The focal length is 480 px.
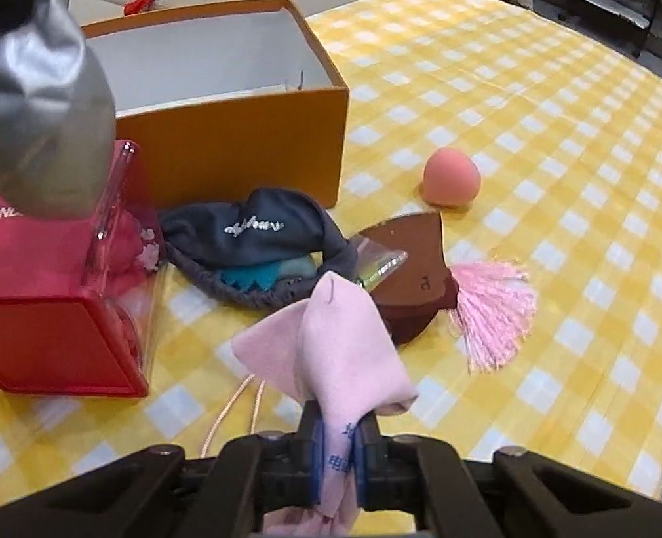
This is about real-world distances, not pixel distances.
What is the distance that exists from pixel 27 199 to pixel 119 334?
109mm

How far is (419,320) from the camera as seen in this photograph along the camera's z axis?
0.33 metres

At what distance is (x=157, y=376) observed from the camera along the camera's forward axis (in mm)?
307

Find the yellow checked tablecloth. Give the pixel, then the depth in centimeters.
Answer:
(578,120), 57.0 centimeters

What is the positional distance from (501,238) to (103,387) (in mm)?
339

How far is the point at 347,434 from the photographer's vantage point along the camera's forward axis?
0.12m

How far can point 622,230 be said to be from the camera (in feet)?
1.44

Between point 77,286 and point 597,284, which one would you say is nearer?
point 77,286

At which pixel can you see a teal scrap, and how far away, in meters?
(257, 274), 0.333 meters

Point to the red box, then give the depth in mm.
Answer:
(40, 290), 209 mm

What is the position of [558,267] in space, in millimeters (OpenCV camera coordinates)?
(198, -4, 398)

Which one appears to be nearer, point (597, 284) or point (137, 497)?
point (137, 497)

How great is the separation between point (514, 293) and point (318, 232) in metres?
0.17

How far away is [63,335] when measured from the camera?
0.775 ft

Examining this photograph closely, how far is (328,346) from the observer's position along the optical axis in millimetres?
140

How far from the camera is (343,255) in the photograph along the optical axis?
0.32 metres

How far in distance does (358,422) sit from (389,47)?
628 mm

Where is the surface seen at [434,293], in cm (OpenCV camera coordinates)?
(6.9, 1.6, 32.3)

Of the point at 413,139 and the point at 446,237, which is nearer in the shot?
the point at 446,237

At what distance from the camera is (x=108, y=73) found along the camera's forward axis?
46.2cm
